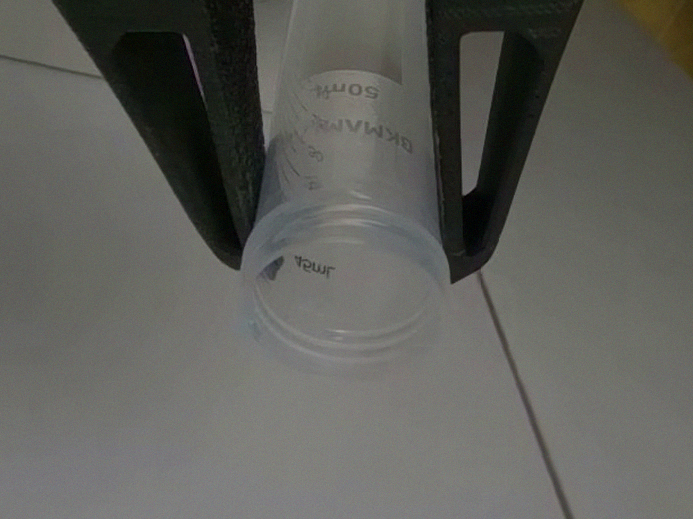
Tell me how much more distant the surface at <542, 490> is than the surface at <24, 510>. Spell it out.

eight centimetres

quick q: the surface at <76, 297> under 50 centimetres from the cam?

yes

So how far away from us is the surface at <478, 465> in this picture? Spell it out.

thirty-three centimetres

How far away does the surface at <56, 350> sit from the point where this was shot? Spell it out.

thirty centimetres

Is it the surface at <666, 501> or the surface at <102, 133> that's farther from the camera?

the surface at <102, 133>

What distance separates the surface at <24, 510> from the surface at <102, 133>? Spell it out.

twenty-two centimetres

